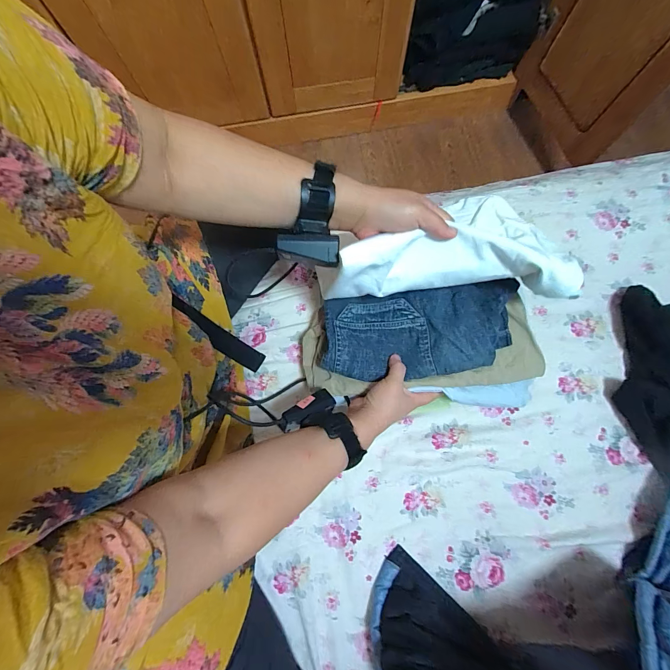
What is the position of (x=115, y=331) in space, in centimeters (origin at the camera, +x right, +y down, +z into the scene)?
(-18.1, -0.3, 26.5)

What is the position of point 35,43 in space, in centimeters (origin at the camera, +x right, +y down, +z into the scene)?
(-16.9, -16.4, 18.1)

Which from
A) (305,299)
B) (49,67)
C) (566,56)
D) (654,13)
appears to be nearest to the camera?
(49,67)

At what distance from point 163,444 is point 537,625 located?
532 mm

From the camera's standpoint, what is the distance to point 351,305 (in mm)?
474

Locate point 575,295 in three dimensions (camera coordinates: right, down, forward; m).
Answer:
(0.282, -0.047, 0.378)

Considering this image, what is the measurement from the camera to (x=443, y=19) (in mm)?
836

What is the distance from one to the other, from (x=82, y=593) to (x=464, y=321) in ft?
1.389

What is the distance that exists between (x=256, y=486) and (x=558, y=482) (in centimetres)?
45.2

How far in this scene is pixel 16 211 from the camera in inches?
7.57

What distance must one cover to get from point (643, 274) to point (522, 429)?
0.346 meters

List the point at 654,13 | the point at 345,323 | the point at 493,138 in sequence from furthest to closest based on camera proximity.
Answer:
the point at 493,138
the point at 654,13
the point at 345,323

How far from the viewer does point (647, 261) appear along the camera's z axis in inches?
21.50

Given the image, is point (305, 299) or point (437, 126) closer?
point (305, 299)

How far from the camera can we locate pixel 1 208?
0.185 m

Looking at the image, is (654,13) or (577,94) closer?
(654,13)

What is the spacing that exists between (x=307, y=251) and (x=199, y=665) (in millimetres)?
457

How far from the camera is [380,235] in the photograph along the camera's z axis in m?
0.359

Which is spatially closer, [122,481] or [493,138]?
[122,481]

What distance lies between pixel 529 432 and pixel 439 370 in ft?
0.621

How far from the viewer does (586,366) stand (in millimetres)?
510

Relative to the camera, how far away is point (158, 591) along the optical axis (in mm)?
196

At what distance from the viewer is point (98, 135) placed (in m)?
0.222
